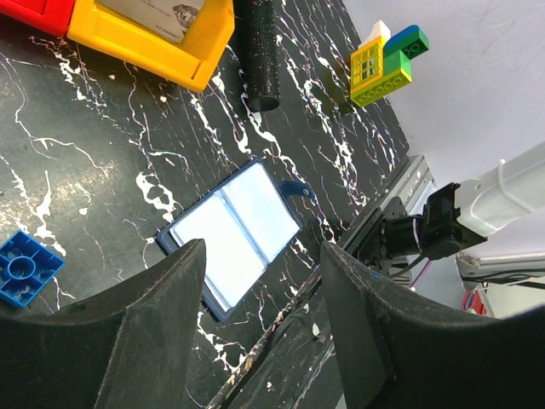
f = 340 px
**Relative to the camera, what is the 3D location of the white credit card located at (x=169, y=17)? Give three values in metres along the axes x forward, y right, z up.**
(0.321, -0.095, 0.185)

